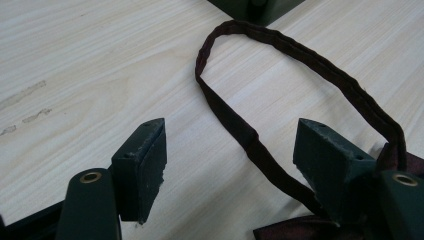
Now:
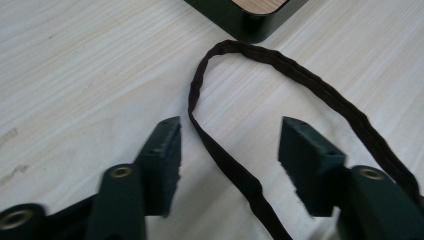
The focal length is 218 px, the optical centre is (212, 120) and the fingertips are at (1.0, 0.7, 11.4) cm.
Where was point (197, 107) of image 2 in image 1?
[204, 72]
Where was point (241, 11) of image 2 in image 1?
out of view
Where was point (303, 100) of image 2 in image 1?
[300, 74]
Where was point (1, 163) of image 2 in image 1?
[28, 106]
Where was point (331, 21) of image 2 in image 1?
[328, 15]
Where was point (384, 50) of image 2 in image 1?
[377, 39]
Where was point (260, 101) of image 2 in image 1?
[261, 72]
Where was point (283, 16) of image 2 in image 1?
[284, 9]
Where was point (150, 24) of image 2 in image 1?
[168, 9]
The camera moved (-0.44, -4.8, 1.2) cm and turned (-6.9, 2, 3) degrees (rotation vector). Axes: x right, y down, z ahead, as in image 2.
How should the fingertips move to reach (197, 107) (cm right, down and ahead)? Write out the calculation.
Match in image 1: (204, 72)
Lens distortion: small
Corrected for the turn = (204, 72) rotated by (6.9, -2, -3) degrees = (193, 44)
Parallax in y = 44 − 107 = -63 px
Pixels from centre = 44 − 120 = -76 px
Depth = (focal length × move down − pixels from centre × move ahead) / parallax = (218 × (-4.8) − (-76) × 1.2) / (-63) = (-1046.4 − (-91.2)) / (-63) = -955.2 / (-63) = 15.2 cm
Right of the camera = (x − centre x) × depth / focal length = (197 − 212) × 15.2 / 218 = -1.0 cm
Down from the camera = (y − centre y) × depth / focal length = (107 − 120) × 15.2 / 218 = -0.9 cm
Offset = (right, down, depth) − fingertips = (-1.0, -0.9, 15.2) − (1.0, 0.7, 11.4) = (-2.0, -1.6, 3.8) cm
Between the fingers? no
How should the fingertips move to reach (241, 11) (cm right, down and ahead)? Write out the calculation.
Match in image 1: out of view, so can't triangulate
Estimated depth ≈ 15.5 cm
Right of the camera = (x − centre x) × depth / focal length = (241 − 212) × 15.5 / 218 = 2.1 cm
Down from the camera = (y − centre y) × depth / focal length = (11 − 120) × 15.5 / 218 = -7.8 cm
Offset = (right, down, depth) − fingertips = (2.1, -7.8, 15.5) − (1.0, 0.7, 11.4) = (1.1, -8.5, 4.1) cm
Between the fingers? no
